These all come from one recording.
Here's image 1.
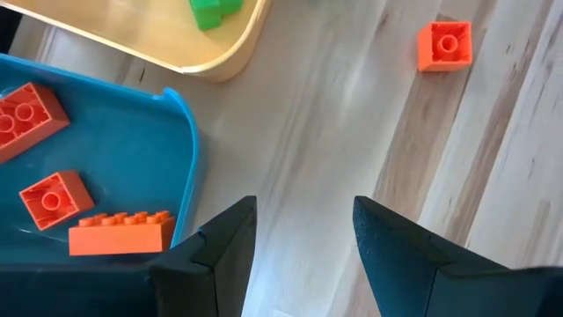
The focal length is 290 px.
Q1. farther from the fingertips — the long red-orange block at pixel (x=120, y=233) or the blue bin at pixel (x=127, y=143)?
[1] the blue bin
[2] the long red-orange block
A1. [1] the blue bin

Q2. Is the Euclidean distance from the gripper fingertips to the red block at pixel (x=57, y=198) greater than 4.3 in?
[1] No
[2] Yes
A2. [2] Yes

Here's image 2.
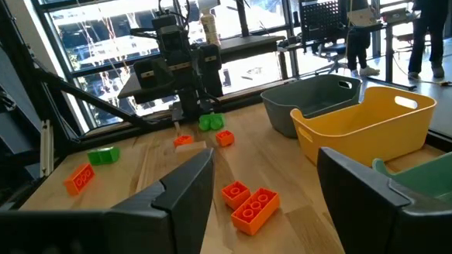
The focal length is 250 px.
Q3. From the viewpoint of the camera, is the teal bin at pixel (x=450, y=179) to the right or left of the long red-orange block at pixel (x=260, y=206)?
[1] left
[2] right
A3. [2] right

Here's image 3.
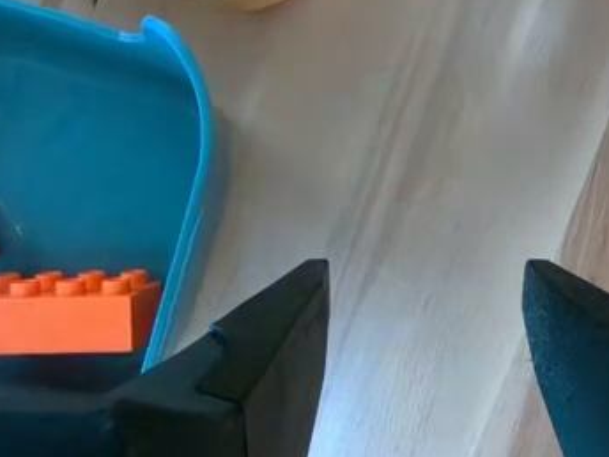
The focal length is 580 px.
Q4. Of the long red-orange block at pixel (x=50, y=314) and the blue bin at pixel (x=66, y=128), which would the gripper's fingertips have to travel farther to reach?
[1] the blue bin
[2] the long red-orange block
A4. [1] the blue bin

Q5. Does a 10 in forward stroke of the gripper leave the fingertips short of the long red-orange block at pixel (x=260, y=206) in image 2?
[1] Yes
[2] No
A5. [2] No

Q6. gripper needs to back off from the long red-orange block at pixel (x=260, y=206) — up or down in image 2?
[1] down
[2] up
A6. [2] up

